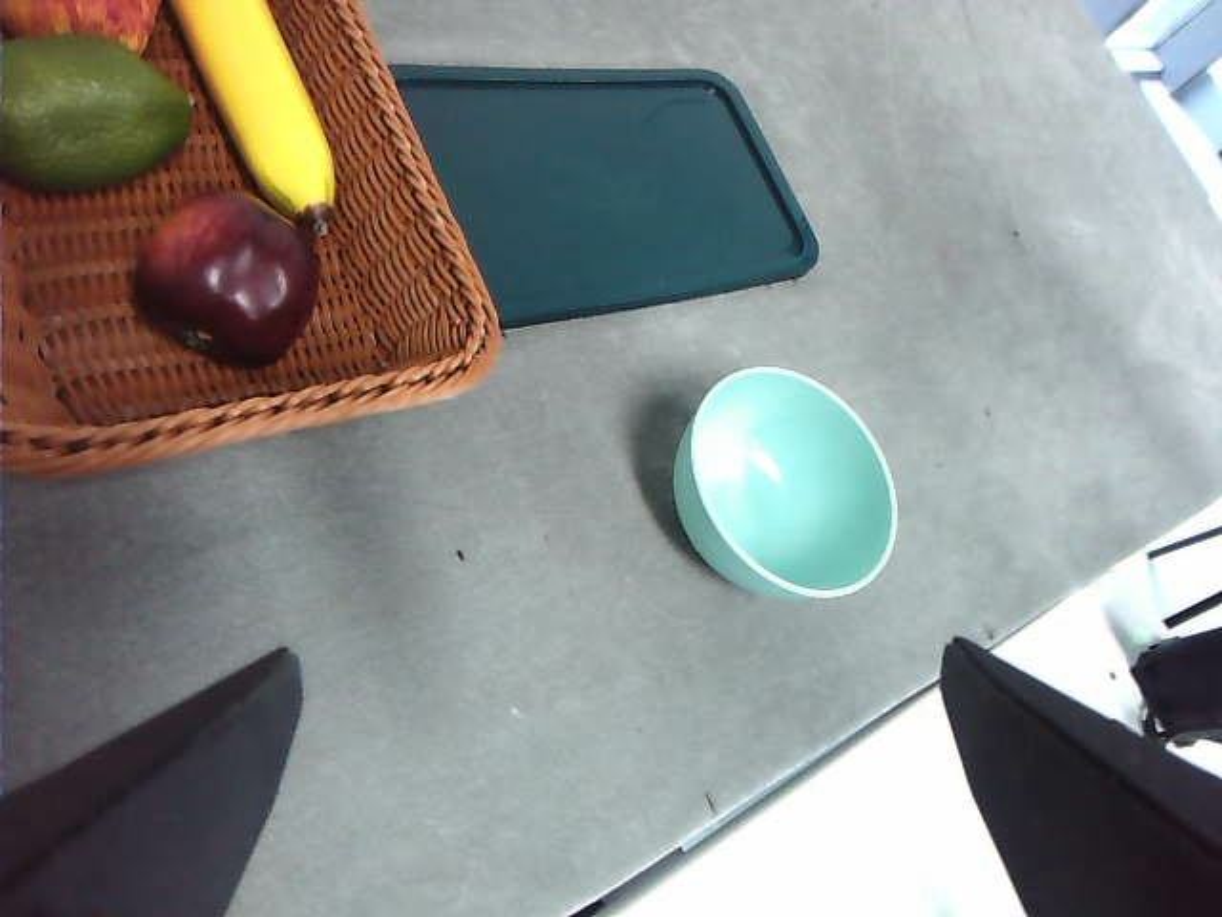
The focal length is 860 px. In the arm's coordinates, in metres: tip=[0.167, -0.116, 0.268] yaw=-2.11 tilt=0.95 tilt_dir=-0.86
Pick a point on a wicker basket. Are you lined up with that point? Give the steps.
Wicker basket: pixel (411, 287)
Going straight down, the gripper lands at: (360, 850)
Error right in the image: about -0.018 m (measured parallel to the ground, though from here the point appears right of the landing spot)
Error up in the image: about 0.225 m
Image right, in the arm's axes = (cos(yaw), sin(yaw)) = (cos(-2.11), sin(-2.11)) = (-0.513, -0.858)
Image up, in the arm's axes = (-sin(yaw), cos(yaw)) = (0.858, -0.513)
Move = error right * image right + error up * image up = -0.018 * (-0.513, -0.858) + 0.225 * (0.858, -0.513) = (0.202, -0.100) m
Target = tip + move = (0.167, -0.116) + (0.202, -0.100) = (0.369, -0.216) m
Distance to move = sqrt(0.202^2 + (-0.100)^2) = 0.225 m
Lined up (within 0.02 m)? 0.225 >= 0.02, so no
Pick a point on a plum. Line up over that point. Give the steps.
Plum: pixel (230, 276)
Going straight down, the gripper lands at: (360, 850)
Error right in the image: about -0.085 m
Error up in the image: about 0.185 m
Image right, in the arm's axes = (cos(yaw), sin(yaw)) = (cos(-2.11), sin(-2.11)) = (-0.513, -0.858)
Image up, in the arm's axes = (-sin(yaw), cos(yaw)) = (0.858, -0.513)
Move = error right * image right + error up * image up = -0.085 * (-0.513, -0.858) + 0.185 * (0.858, -0.513) = (0.202, -0.022) m
Target = tip + move = (0.167, -0.116) + (0.202, -0.022) = (0.369, -0.138) m
Distance to move = sqrt(0.202^2 + (-0.022)^2) = 0.203 m
Lined up before moving (within 0.02 m)? 0.203 >= 0.02, so no
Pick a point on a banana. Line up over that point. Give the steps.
Banana: pixel (256, 98)
Going straight down, the gripper lands at: (360, 850)
Error right in the image: about -0.096 m
Error up in the image: about 0.290 m
Image right, in the arm's axes = (cos(yaw), sin(yaw)) = (cos(-2.11), sin(-2.11)) = (-0.513, -0.858)
Image up, in the arm's axes = (-sin(yaw), cos(yaw)) = (0.858, -0.513)
Move = error right * image right + error up * image up = -0.096 * (-0.513, -0.858) + 0.290 * (0.858, -0.513) = (0.298, -0.066) m
Target = tip + move = (0.167, -0.116) + (0.298, -0.066) = (0.465, -0.182) m
Distance to move = sqrt(0.298^2 + (-0.066)^2) = 0.305 m
Lined up before moving (within 0.02 m)? 0.305 >= 0.02, so no
